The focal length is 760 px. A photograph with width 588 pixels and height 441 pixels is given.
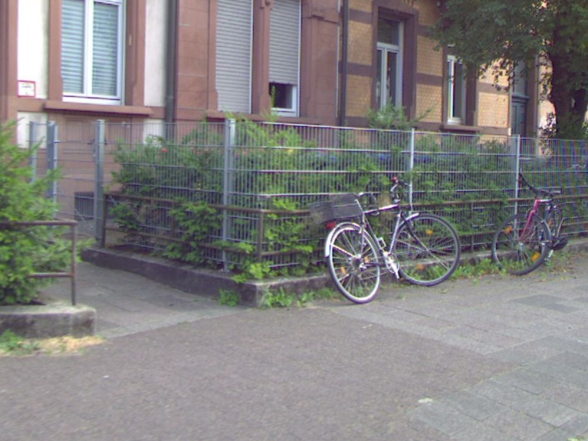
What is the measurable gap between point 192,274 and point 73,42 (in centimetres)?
469

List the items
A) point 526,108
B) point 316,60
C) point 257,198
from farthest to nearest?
point 526,108
point 316,60
point 257,198

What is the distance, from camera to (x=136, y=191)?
7704 millimetres

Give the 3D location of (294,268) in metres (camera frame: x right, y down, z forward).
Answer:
(0.00, 0.40, 6.85)

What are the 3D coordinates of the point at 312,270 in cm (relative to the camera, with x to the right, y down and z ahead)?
(15, 42, 688)

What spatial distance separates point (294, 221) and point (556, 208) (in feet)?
12.8

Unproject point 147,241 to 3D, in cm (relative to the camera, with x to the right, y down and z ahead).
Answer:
(-153, 21, 789)

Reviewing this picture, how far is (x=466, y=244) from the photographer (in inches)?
357

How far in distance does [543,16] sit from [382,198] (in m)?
5.17

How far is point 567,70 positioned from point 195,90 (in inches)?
236

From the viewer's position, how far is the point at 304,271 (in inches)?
268

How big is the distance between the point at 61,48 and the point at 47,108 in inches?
33.7

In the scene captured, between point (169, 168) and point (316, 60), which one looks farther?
point (316, 60)

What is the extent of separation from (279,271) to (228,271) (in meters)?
0.46

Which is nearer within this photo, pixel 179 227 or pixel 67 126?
pixel 179 227

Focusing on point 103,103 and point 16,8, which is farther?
point 103,103

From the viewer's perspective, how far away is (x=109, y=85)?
1055 centimetres

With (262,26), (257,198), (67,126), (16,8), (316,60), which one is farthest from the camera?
(316,60)

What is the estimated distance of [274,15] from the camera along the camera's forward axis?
12492 mm

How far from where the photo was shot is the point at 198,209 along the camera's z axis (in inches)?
280

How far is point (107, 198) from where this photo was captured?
8.08 m

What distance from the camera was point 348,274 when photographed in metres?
7.10

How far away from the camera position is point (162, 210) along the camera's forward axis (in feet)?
25.7
